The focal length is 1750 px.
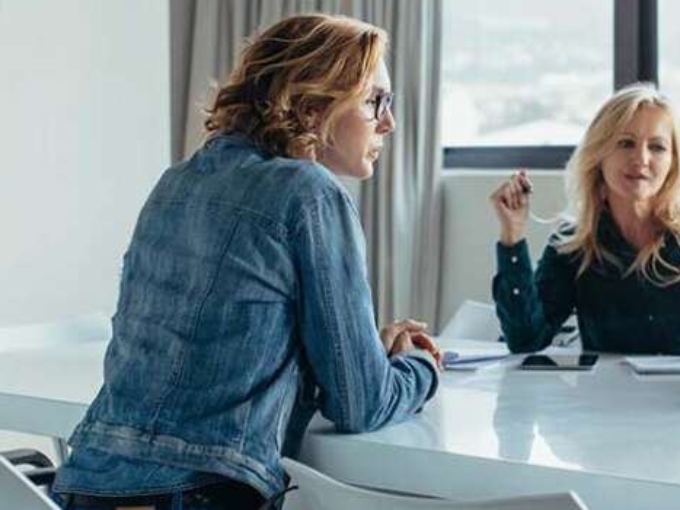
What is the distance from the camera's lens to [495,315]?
3.79 m

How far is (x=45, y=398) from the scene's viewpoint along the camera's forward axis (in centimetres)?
267

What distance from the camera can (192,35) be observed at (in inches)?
237

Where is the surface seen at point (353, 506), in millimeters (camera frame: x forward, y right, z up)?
(1719, 13, -246)

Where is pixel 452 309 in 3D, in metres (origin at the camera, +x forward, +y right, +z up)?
(5.48, 0.35, -0.17)

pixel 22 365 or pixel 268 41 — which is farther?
pixel 22 365

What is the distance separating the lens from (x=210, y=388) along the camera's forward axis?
2216 millimetres

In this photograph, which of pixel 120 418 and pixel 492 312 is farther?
pixel 492 312

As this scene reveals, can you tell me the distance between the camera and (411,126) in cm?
546

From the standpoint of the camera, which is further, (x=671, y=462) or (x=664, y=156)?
(x=664, y=156)

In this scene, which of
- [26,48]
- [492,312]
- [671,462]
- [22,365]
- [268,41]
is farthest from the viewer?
[26,48]

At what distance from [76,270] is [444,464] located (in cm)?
304

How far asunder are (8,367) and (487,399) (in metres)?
0.95

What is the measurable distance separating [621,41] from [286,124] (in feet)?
9.67

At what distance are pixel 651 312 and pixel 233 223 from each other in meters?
1.57

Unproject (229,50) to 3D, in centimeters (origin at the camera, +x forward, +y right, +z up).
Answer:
(595, -36, 68)

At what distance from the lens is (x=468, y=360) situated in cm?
305

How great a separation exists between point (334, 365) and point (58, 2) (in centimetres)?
293

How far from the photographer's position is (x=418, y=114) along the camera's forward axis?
17.9 ft

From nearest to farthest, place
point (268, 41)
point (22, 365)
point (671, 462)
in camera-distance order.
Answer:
point (671, 462), point (268, 41), point (22, 365)

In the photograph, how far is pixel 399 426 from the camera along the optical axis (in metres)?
2.29

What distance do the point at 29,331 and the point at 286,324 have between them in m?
1.46

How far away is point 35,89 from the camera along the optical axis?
4.90 meters
